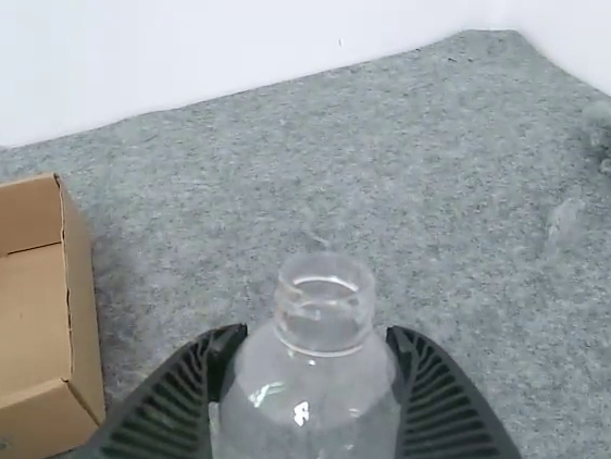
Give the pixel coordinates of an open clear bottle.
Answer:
(315, 366)

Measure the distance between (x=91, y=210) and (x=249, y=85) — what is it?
20.8 centimetres

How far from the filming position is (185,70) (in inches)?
18.11

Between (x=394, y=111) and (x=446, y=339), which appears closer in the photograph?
(x=446, y=339)

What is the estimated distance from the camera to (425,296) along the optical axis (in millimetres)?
308

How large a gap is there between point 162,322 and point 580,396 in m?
0.239

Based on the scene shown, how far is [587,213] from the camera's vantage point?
360mm

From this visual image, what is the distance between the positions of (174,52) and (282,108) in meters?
0.107

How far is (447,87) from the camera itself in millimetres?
495

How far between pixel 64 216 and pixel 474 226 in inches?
10.64

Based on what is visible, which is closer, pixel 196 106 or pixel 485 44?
pixel 196 106

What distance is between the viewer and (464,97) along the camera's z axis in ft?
1.583

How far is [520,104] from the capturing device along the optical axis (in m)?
0.472

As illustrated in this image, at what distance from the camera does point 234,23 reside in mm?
453

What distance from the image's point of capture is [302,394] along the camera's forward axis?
108 millimetres

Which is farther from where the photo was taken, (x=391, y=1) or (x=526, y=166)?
(x=391, y=1)

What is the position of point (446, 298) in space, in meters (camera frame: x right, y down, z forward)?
(0.089, 0.044, 0.306)

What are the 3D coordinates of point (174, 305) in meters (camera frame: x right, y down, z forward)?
(-0.081, 0.047, 0.307)
